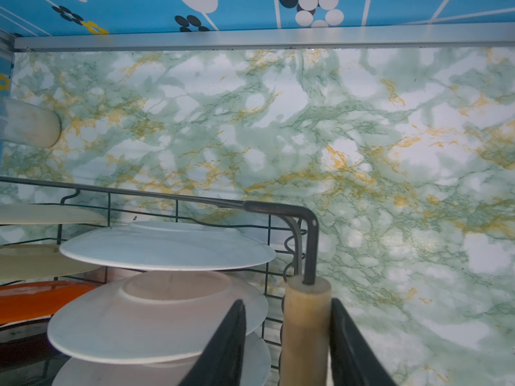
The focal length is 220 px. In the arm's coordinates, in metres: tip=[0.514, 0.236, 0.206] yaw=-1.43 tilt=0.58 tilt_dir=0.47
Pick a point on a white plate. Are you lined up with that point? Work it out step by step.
White plate: at (150, 318)
Spot straight below the gripper: (282, 310)
Error right in the image ~ -0.110 m
Error up in the image ~ -0.035 m
Image right, in the arm's axes = (cos(yaw), sin(yaw)) = (cos(-1.43), sin(-1.43)) = (0.140, -0.990)
Image up, in the arm's axes = (-sin(yaw), cos(yaw)) = (0.990, 0.140)
Move = error right * image right + error up * image up = -0.110 * (0.140, -0.990) + (-0.035) * (0.990, 0.140) = (-0.050, 0.104) m
Goal = tip + move = (0.514, 0.236) + (-0.050, 0.104) = (0.464, 0.340) m
Length of the move = sqrt((-0.050)**2 + 0.104**2) = 0.115 m
Lined up (within 0.02 m)? 0.115 >= 0.02, so no
